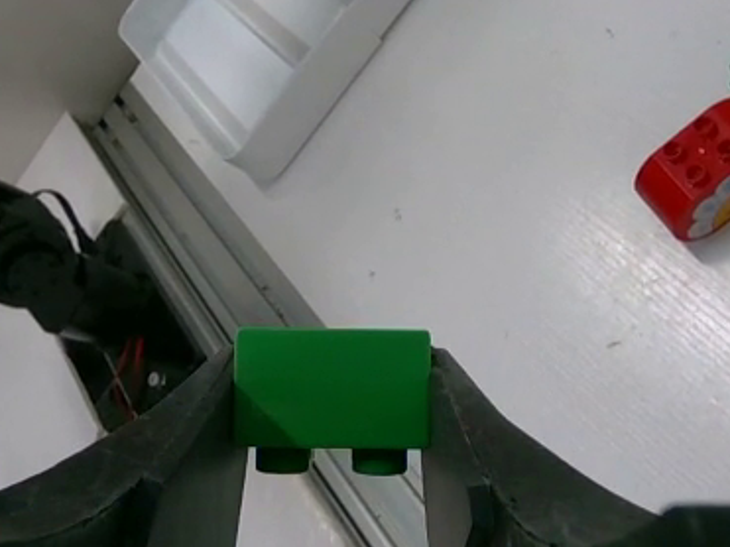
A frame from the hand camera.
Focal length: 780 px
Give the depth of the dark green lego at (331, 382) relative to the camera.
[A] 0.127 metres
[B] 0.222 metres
[A]
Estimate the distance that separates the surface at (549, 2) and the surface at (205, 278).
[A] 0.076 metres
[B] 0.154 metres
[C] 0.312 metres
[C]
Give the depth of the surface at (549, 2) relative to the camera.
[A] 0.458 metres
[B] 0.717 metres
[A]
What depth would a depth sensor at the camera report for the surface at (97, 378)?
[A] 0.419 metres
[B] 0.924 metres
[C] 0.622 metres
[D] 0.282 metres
[C]
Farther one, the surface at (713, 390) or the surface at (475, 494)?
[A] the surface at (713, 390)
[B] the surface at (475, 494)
[A]
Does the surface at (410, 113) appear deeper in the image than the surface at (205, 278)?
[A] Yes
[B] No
[B]
